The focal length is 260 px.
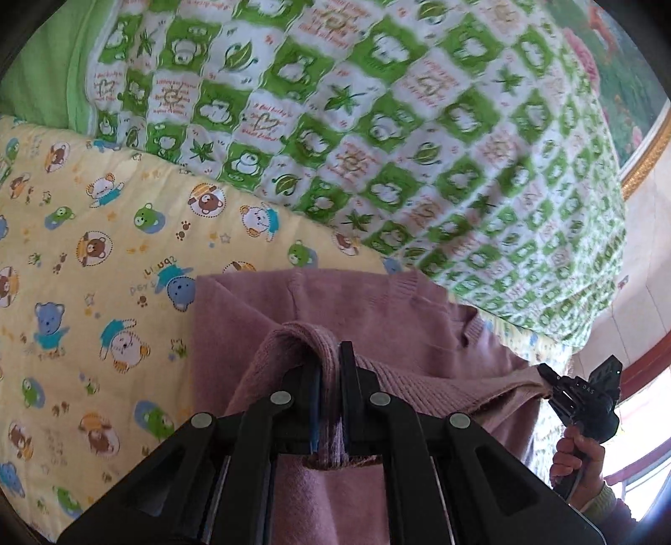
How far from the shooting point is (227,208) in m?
0.216

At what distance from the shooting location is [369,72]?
139mm

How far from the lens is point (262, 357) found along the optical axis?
0.116 metres

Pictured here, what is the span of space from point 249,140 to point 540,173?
288mm

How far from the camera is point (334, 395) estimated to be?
9.1cm

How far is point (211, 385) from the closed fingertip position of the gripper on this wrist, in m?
0.077

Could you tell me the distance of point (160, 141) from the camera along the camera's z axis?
0.189 m

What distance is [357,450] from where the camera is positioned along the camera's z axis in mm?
64

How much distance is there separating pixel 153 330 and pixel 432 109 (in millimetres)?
261

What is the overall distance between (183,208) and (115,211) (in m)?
0.065

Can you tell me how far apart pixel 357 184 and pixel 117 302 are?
0.721 feet

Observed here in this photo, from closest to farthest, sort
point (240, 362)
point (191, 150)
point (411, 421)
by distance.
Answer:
point (411, 421) < point (240, 362) < point (191, 150)

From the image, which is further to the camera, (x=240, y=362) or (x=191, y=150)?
(x=191, y=150)

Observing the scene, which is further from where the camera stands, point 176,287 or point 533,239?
point 533,239

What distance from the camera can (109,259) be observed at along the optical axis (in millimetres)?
141

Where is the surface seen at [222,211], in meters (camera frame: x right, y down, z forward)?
(-0.098, -0.059, 0.212)

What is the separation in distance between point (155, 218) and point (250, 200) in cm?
9.4

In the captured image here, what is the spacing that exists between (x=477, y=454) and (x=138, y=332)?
7.67 inches

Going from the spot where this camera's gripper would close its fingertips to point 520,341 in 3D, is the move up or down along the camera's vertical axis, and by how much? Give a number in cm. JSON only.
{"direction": "down", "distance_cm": 10.4}

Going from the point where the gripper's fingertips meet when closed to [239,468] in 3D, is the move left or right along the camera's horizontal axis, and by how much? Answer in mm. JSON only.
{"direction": "left", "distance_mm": 22}

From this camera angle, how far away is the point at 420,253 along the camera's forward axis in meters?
0.287

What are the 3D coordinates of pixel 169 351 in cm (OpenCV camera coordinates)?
(-11.1, 5.0, 14.7)

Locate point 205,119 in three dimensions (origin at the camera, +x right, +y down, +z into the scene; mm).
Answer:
(-113, -142, 179)

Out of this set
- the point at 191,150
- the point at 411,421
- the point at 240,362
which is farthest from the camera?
the point at 191,150

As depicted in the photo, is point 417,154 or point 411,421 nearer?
point 411,421

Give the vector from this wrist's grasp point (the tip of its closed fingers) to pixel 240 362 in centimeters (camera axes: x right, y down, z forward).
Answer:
(-5.5, 1.7, 1.3)

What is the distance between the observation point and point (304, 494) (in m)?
0.119
